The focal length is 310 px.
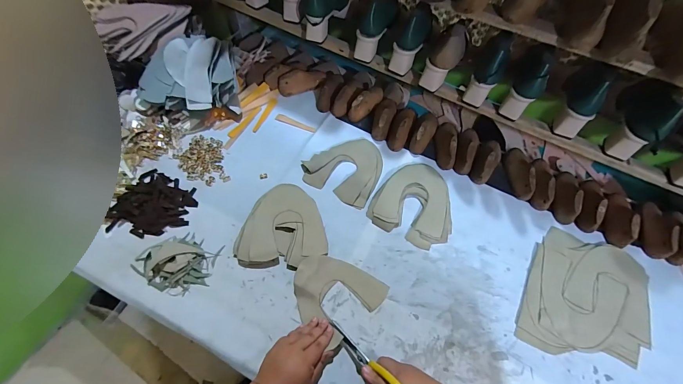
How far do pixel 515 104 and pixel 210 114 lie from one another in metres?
0.705

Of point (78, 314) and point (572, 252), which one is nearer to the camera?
point (572, 252)

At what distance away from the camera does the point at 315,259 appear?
59.9cm

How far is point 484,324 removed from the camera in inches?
22.49

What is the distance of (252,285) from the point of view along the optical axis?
1.927ft

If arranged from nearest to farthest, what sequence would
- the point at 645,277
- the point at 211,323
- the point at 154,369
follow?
the point at 211,323
the point at 645,277
the point at 154,369

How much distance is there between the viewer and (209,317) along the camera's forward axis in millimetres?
554

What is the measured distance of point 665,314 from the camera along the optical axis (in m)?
0.586

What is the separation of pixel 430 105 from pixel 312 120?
1.464ft

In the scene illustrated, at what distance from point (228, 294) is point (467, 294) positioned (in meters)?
0.461

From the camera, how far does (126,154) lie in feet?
2.364

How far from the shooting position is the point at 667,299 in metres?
0.604

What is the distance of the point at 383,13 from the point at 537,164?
507 millimetres

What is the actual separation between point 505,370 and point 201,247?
604 millimetres

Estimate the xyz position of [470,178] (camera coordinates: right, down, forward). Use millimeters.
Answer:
(307, -32, 727)

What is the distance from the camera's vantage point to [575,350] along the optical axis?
55.7 centimetres

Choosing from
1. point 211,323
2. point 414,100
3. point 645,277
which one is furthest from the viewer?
point 414,100

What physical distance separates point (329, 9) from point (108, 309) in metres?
1.417

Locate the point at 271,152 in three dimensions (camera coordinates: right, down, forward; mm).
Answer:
(-170, -97, 747)

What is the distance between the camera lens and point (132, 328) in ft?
4.099

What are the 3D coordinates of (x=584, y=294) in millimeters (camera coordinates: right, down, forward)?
(474, 200, 599)

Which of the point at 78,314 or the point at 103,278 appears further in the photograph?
the point at 78,314

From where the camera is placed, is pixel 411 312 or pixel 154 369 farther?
pixel 154 369
